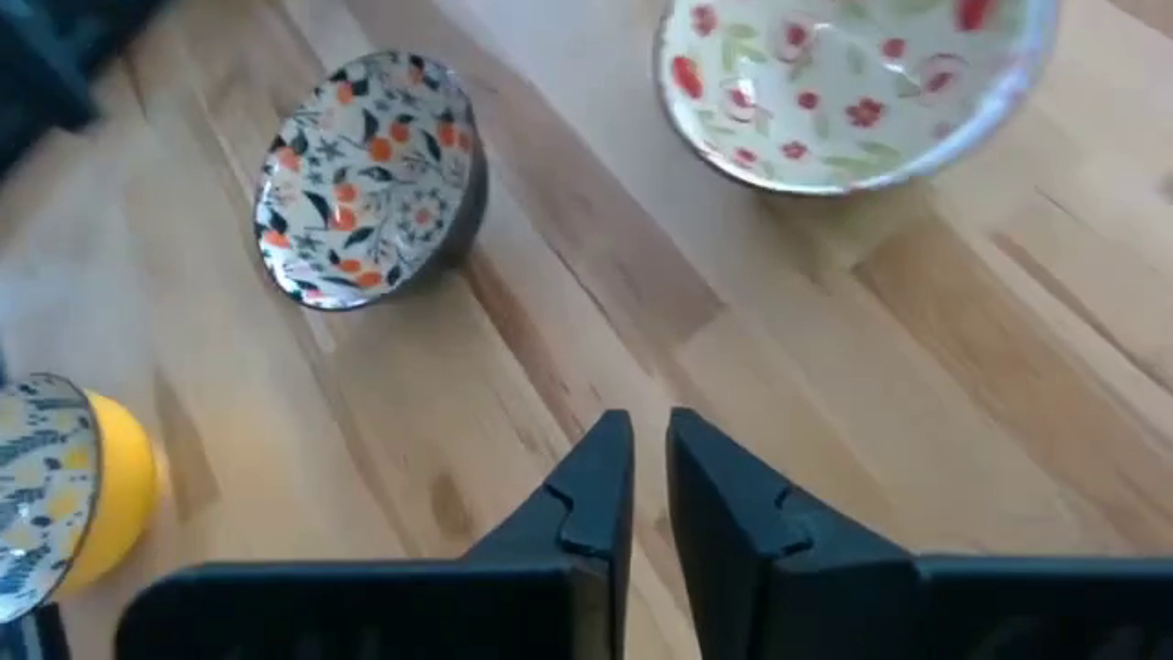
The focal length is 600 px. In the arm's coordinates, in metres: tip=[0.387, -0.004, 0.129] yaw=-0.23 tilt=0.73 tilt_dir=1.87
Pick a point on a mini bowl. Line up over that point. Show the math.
Mini bowl: pixel (829, 94)
Going straight down, the gripper lands at: (769, 460)
Offset right in the picture ≈ 0.034 m
Offset up in the picture ≈ 0.147 m
Picture right, in the arm's axes = (cos(yaw), sin(yaw)) = (cos(-0.23), sin(-0.23)) = (0.974, -0.228)
Picture up, in the arm's axes = (-sin(yaw), cos(yaw)) = (0.228, 0.974)
Move = offset right * picture right + offset up * picture up = 0.034 * (0.974, -0.228) + 0.147 * (0.228, 0.974) = (0.067, 0.135) m
Target = tip + move = (0.387, -0.004) + (0.067, 0.135) = (0.454, 0.131) m
Length of the move = sqrt(0.067^2 + 0.135^2) = 0.151 m
Lined up to begin with (within 0.02 m)? 0.151 >= 0.02, so no
